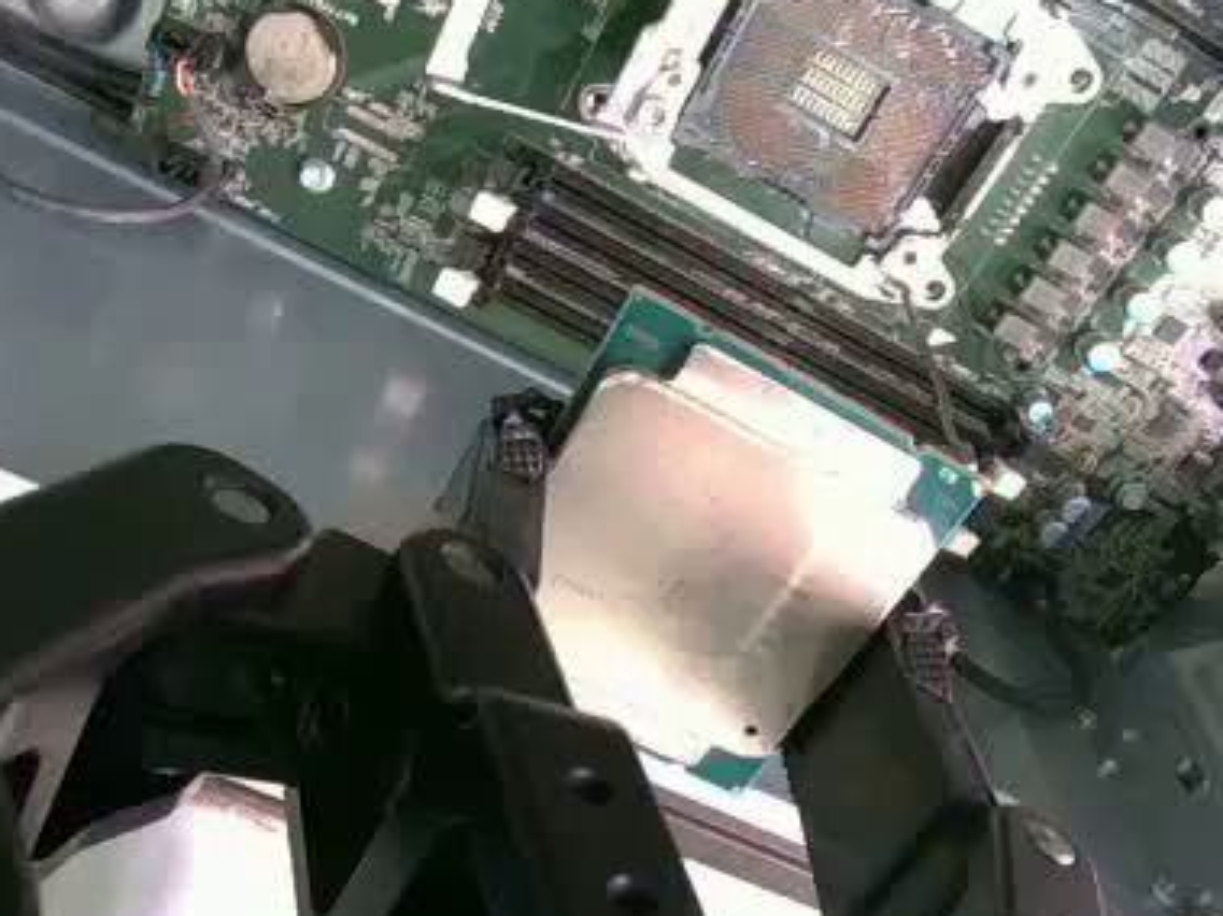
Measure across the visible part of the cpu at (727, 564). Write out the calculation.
Real span ≈ 4.4 cm
Opposite edges: (550, 464), (862, 640)
Apparent span = √((862 - 550)² + (640 - 464)²) = 358 px
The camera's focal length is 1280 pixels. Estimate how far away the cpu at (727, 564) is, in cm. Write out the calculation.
Distance from the camera = focal length · real span / apparent span = 1280 · 4.4 / 358 = 15.7 cm
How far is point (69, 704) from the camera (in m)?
0.09
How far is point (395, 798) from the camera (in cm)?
10.2
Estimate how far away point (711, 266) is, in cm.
31.3
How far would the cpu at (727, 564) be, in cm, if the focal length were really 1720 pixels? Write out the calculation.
Distance from the camera = focal length · real span / apparent span = 1720 · 4.4 / 358 = 21.1 cm
